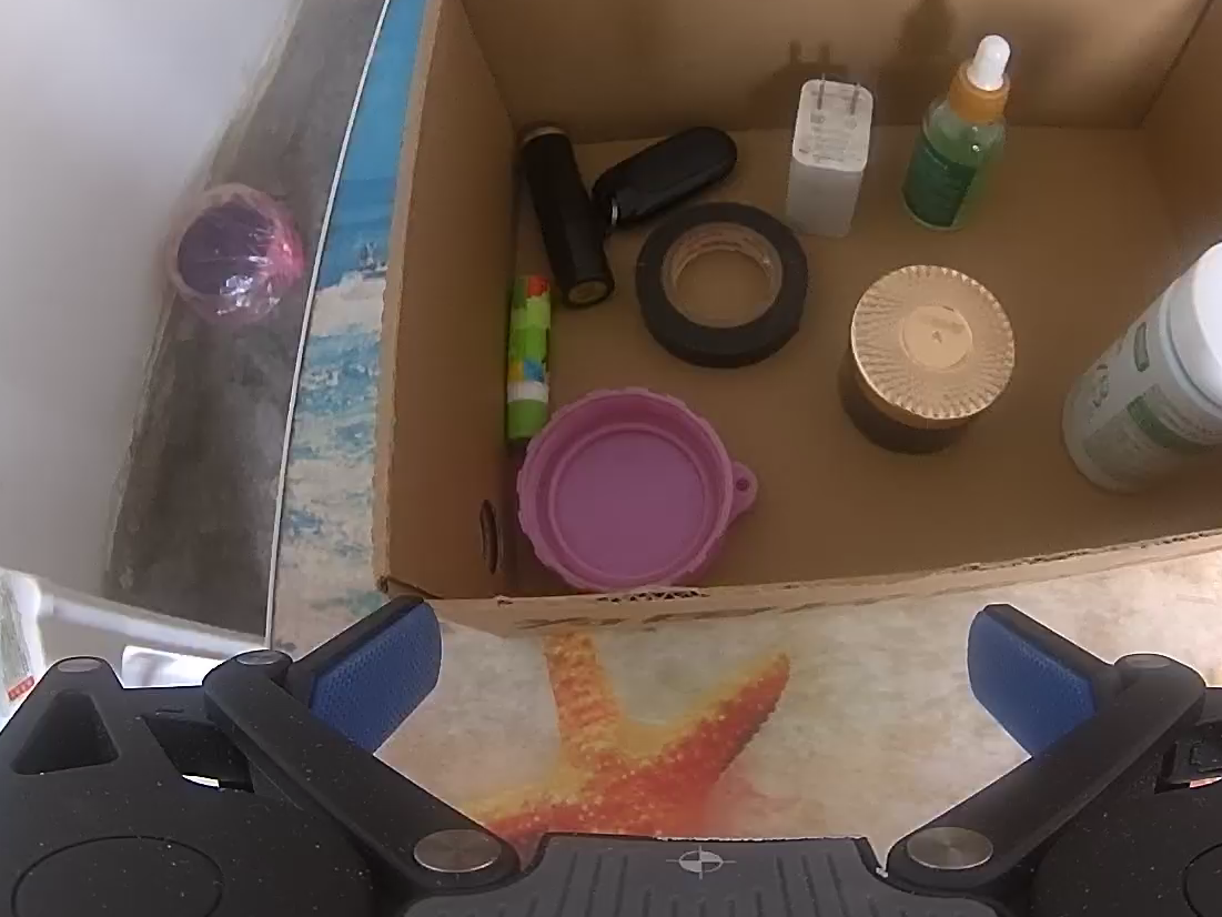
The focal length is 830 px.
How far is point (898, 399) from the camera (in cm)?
25.6
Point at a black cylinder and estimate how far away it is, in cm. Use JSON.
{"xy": [566, 215], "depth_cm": 30.6}
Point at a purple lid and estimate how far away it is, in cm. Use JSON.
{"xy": [629, 492], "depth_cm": 28.2}
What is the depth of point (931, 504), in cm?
28.8
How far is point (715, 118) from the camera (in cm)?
33.1
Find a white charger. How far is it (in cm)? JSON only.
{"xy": [830, 155], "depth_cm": 28.2}
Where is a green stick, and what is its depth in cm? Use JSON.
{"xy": [526, 354], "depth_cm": 29.3}
